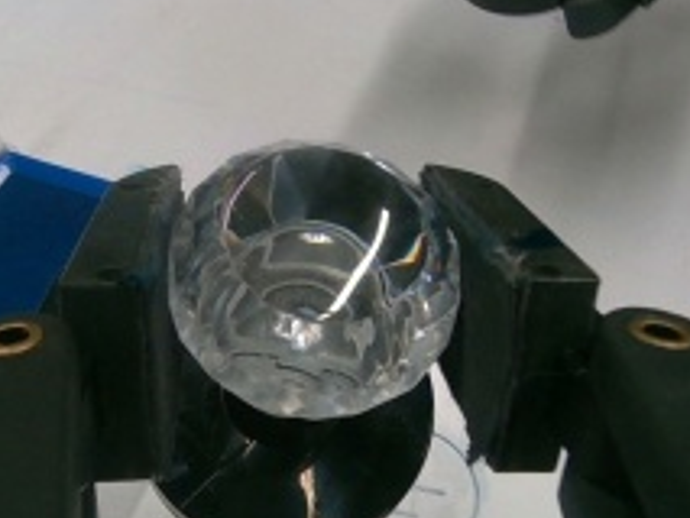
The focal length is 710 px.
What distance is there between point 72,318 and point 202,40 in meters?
0.290

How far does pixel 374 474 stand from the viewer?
0.107 metres

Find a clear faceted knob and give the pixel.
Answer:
(312, 280)

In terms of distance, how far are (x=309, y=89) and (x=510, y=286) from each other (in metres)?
0.251

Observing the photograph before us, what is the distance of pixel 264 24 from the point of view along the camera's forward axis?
0.347 meters

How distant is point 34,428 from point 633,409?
57 mm

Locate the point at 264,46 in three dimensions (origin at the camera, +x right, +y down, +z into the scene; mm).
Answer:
(-39, -101, 336)

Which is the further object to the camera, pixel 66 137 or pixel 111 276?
pixel 66 137

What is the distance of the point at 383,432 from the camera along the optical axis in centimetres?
11.0

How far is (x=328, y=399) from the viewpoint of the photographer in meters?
0.088

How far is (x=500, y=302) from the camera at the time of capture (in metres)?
0.085

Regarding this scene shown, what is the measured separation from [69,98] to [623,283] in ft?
0.802

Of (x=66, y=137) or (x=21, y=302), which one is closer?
(x=21, y=302)

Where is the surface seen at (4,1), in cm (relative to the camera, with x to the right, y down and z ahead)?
(-18.2, -13.8, 35.9)

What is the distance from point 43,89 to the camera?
317mm

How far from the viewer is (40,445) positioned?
0.193 feet

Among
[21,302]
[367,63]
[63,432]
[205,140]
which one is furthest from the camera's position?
[367,63]

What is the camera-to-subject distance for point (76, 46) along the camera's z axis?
13.26 inches
